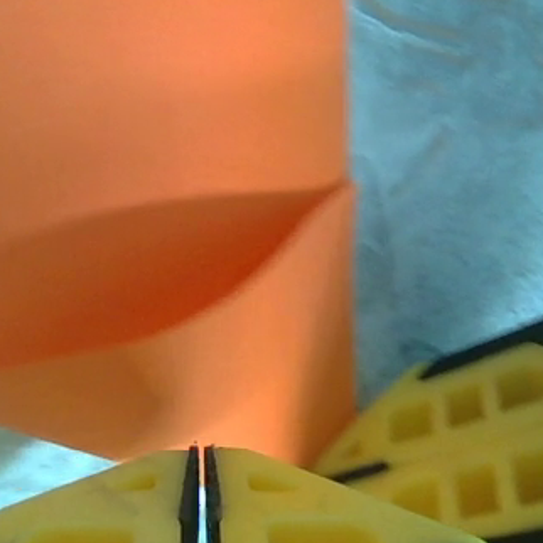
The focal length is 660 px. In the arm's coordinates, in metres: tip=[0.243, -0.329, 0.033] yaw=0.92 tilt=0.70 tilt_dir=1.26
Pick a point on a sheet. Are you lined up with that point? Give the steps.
Sheet: pixel (66, 83)
Going straight down, the gripper lands at: (132, 432)
Offset right in the picture ≈ -0.007 m
Offset up in the picture ≈ 0.056 m
Picture right, in the arm's axes = (cos(yaw), sin(yaw)) = (cos(0.92), sin(0.92)) = (0.606, 0.796)
Picture up, in the arm's axes = (-sin(yaw), cos(yaw)) = (-0.796, 0.606)
Move = offset right × picture right + offset up × picture up = -0.007 × (0.606, 0.796) + 0.056 × (-0.796, 0.606) = (-0.049, 0.028) m
Goal = tip + move = (0.243, -0.329) + (-0.049, 0.028) = (0.194, -0.301) m
Distance to move = √((-0.049)² + 0.028²) = 0.056 m
Lined up (within 0.02 m)? 0.056 ≥ 0.02, so no
